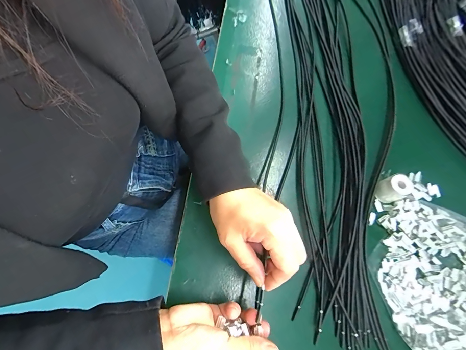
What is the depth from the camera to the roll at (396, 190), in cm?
33.6
